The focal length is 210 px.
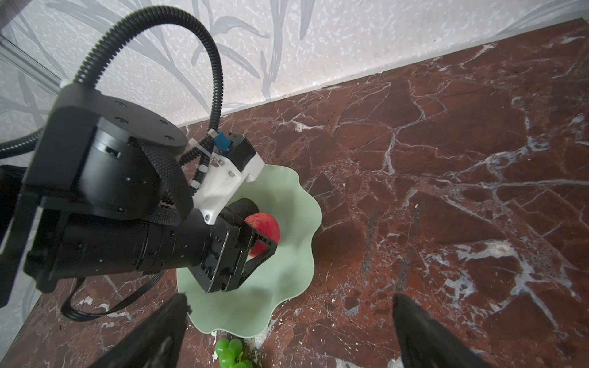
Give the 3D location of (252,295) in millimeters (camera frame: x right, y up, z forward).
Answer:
(-48, -145, 293)

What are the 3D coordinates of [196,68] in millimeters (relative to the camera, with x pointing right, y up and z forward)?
(-229, 278, 527)

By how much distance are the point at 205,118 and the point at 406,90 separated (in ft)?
1.788

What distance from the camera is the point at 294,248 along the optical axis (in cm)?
30.8

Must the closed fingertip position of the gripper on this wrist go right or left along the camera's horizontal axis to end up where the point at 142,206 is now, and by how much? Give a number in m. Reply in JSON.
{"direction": "left", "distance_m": 0.098}

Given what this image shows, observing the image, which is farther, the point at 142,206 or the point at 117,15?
the point at 117,15

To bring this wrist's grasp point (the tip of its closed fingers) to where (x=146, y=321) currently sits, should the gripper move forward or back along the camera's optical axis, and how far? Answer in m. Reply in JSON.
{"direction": "back", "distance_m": 0.018}

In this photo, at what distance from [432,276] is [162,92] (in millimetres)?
738

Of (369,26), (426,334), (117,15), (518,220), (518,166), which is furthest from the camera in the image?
(117,15)

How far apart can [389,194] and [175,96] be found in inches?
24.72

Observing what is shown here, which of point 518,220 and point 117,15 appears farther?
point 117,15

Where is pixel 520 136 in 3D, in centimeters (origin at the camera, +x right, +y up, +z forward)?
(30.0, 5.8, 26.6)

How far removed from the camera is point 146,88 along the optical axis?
1.980 ft

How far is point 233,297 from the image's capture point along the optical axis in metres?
0.297

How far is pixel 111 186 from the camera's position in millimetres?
126

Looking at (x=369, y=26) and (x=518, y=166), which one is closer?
(x=518, y=166)

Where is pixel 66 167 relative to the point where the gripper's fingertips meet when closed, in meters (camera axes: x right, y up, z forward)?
(-0.122, 0.060, 0.021)

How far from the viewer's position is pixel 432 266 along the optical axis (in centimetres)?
24.1

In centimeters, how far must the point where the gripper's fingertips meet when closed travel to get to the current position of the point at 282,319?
21.9

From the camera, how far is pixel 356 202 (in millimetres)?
312

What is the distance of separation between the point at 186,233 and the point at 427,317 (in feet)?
0.607

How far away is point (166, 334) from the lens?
0.078m

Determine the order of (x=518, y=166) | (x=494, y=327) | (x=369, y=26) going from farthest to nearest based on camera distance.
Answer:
(x=369, y=26) → (x=518, y=166) → (x=494, y=327)

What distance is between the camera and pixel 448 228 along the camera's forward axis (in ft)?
0.826

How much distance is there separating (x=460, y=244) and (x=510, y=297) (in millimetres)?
56

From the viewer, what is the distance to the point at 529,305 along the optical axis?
0.198m

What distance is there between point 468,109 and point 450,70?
87mm
